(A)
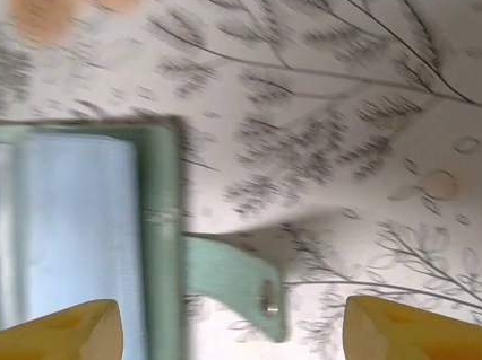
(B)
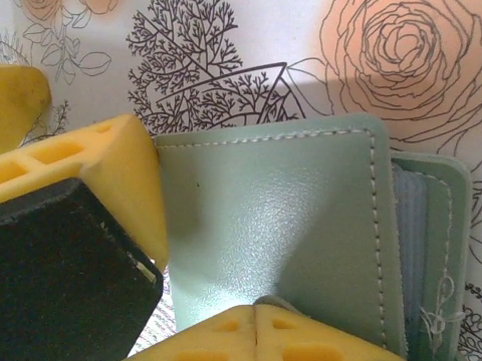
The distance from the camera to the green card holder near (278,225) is 85mm.
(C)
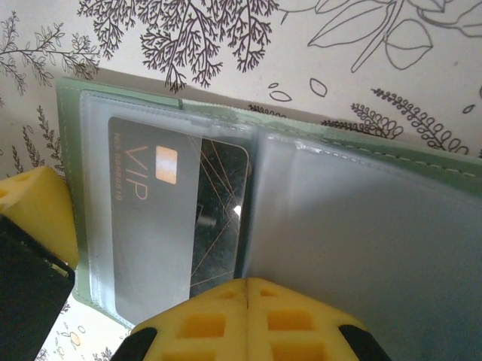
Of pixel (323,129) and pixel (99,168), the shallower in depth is pixel (323,129).
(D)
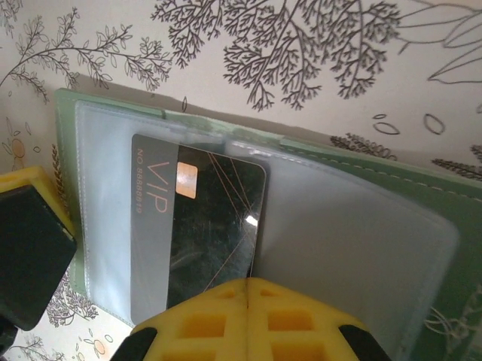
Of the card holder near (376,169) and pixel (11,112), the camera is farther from pixel (11,112).
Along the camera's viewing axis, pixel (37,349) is 208mm out.
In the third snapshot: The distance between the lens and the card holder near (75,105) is 115mm.
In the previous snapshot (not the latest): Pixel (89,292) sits 145mm from the camera.
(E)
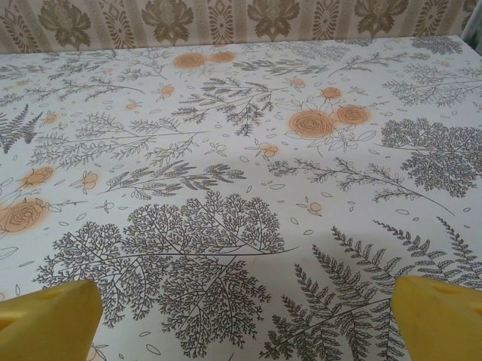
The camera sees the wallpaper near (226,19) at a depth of 395mm.
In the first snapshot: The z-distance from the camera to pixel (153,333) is 178mm.
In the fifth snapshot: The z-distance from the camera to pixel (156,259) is 185mm.
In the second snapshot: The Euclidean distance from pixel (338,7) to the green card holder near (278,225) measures 49mm.
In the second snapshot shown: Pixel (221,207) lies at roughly 94mm from the camera.
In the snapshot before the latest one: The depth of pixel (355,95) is 77mm.
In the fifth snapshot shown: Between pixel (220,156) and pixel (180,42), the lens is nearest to pixel (220,156).
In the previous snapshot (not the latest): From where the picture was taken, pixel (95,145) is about 124mm away.
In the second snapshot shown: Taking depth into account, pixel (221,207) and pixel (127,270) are 25mm apart.
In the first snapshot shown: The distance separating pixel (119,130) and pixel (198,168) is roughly 36mm.
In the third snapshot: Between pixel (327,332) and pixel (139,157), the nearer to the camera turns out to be pixel (327,332).
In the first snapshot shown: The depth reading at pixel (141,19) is 165mm.
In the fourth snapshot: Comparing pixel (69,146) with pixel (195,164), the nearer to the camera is pixel (195,164).
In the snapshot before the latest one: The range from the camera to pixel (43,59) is 137mm.
